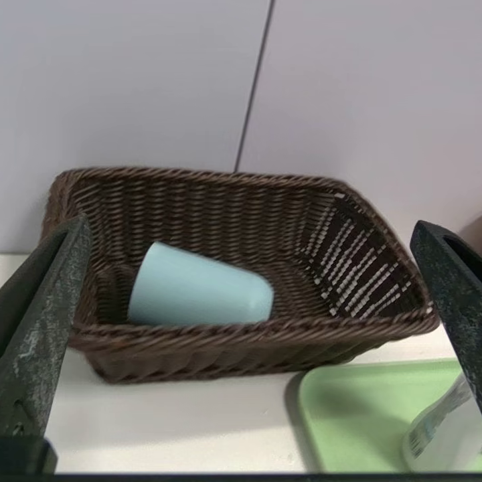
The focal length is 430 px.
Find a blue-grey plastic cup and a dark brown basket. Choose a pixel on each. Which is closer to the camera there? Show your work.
Blue-grey plastic cup: at (192, 290), depth ≈ 32.6 cm
Dark brown basket: at (290, 226), depth ≈ 46.4 cm
Comparison: 32.6 < 46.4
Closer to the camera: blue-grey plastic cup
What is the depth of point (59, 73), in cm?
34.0
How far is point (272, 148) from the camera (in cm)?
41.7
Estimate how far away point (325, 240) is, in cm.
45.9
